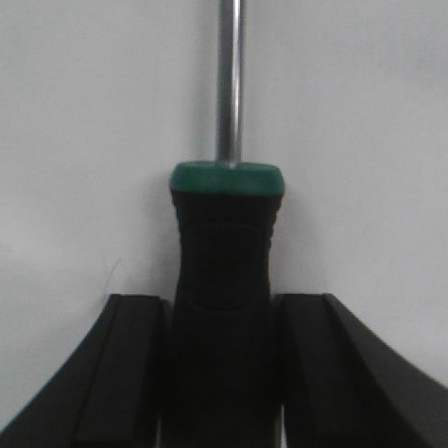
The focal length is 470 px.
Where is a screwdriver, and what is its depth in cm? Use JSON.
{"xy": [221, 401], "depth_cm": 9.5}
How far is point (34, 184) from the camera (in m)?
0.115
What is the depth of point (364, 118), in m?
0.120
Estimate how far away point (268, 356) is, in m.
0.098
